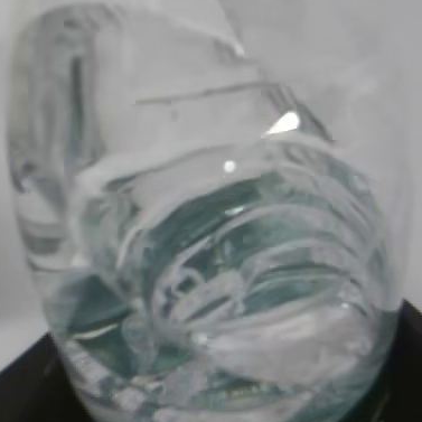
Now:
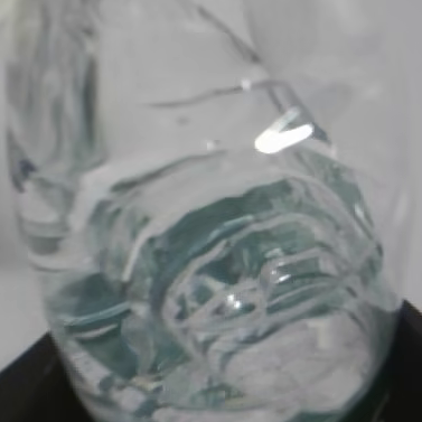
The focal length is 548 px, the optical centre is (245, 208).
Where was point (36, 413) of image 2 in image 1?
on the gripper
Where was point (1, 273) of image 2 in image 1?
[33, 322]
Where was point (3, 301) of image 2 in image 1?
hidden
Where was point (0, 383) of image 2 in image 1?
on the gripper
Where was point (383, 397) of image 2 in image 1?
on the gripper
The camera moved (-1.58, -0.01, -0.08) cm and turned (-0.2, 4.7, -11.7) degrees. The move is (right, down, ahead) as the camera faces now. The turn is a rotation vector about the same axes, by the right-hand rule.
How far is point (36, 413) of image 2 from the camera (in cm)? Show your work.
Same point in image 1: it moves with the camera, so can't triangulate
Depth ≈ 7.9 cm
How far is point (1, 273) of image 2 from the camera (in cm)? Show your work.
Same point in image 1: (33, 322)
Lens distortion: small
Corrected for the turn = (33, 322) rotated by (0.2, -4.7, 11.7) degrees = (-40, 273)
Parallax in x = -40 - 1 = -41 px
Pixels from centre = -40 - 245 = -285 px
Depth = (focal length * move right - pixels from centre * move ahead) / parallax = (548 * (-1.58) - (-285) * (-0.08)) / (-41) = (-865.84 - 22.8) / (-41) = -888.64 / (-41) = 21.7 cm
